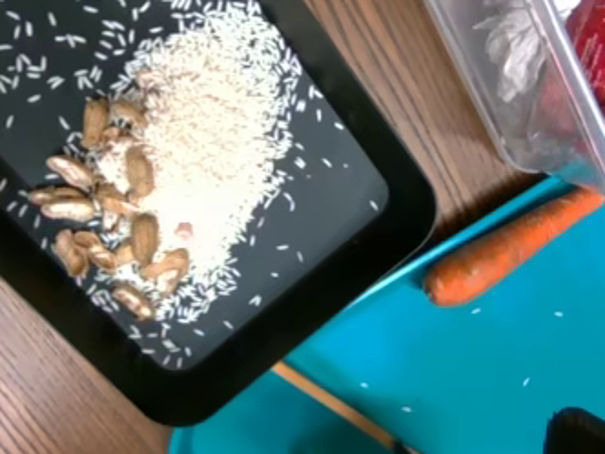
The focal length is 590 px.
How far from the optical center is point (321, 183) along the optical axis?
12.89 inches

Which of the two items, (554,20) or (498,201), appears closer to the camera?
(554,20)

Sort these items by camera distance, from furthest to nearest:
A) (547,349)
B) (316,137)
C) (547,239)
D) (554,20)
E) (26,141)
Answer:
(547,349) → (547,239) → (316,137) → (26,141) → (554,20)

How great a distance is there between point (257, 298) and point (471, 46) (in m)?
0.177

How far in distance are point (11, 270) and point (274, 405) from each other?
169 millimetres

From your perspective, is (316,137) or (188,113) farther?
(316,137)

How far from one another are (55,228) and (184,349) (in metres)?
0.098

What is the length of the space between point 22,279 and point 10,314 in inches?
1.67

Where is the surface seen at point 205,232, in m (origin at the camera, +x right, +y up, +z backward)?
(-0.052, -0.003, -0.314)

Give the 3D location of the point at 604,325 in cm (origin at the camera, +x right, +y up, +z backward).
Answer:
(19.4, -6.4, -39.5)

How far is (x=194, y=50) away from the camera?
29.2 centimetres

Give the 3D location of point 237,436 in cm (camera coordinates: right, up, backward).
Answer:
(-3.9, -12.6, -35.5)

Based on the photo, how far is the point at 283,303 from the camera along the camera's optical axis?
339 millimetres

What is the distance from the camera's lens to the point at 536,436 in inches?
16.02

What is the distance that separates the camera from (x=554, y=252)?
1.222 ft

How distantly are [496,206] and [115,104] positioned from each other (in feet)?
0.740

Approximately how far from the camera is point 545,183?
0.347 m

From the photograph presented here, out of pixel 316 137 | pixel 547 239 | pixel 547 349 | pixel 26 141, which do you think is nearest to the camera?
pixel 26 141

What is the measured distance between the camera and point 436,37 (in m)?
0.326

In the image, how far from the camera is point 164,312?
32.4 cm

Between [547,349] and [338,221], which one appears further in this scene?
[547,349]

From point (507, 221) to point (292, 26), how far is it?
167 millimetres

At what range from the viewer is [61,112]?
0.285m
